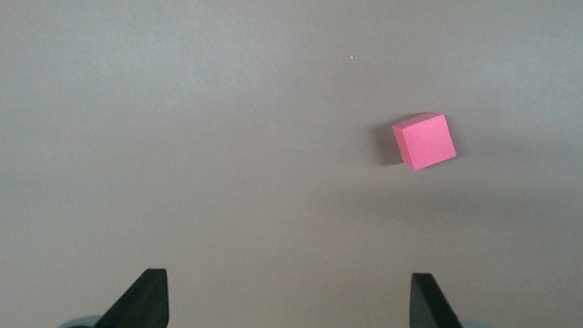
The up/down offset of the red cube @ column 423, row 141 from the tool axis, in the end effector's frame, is 3 cm up.
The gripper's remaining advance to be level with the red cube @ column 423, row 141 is 38 cm.
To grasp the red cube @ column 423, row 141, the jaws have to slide right.
